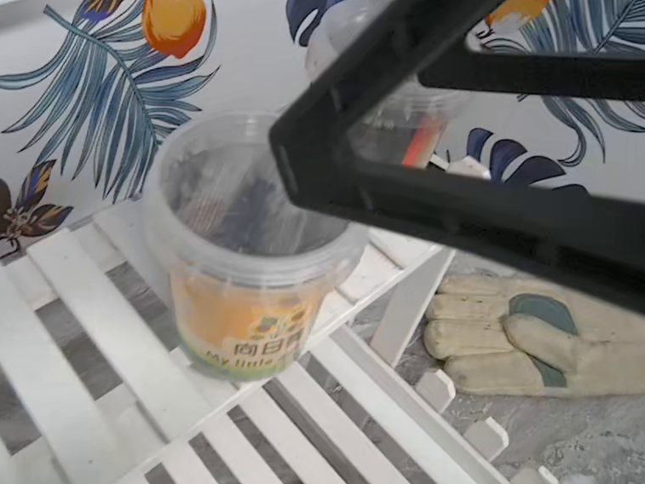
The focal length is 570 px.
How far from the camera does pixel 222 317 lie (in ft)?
0.548

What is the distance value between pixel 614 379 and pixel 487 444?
31.1 cm

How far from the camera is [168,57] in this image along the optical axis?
0.588m

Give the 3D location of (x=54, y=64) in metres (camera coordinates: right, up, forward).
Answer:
(-0.241, 0.148, 0.494)

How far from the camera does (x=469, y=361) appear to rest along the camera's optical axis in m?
0.573

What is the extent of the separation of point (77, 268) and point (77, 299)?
15mm

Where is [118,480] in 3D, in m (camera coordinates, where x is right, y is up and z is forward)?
(-0.064, -0.070, 0.167)

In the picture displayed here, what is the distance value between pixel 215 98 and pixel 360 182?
1.946 feet

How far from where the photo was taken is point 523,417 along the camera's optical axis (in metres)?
0.553

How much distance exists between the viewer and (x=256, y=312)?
0.538 ft

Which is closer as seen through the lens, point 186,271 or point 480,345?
point 186,271

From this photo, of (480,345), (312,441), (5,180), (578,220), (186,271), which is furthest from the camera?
(480,345)

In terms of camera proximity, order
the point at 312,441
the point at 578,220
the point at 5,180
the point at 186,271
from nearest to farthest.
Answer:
the point at 578,220, the point at 186,271, the point at 312,441, the point at 5,180

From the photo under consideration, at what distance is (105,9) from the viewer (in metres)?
0.503

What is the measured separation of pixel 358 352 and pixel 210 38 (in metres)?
0.386

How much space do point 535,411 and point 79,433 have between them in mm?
482

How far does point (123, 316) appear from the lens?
20.8cm

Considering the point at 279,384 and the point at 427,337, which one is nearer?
the point at 279,384

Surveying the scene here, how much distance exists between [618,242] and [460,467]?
0.957 feet

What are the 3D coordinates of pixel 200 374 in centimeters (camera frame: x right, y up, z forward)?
(-4.5, -4.5, 20.0)

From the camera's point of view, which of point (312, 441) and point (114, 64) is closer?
point (312, 441)

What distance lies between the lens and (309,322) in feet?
0.606

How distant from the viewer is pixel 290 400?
14.47 inches
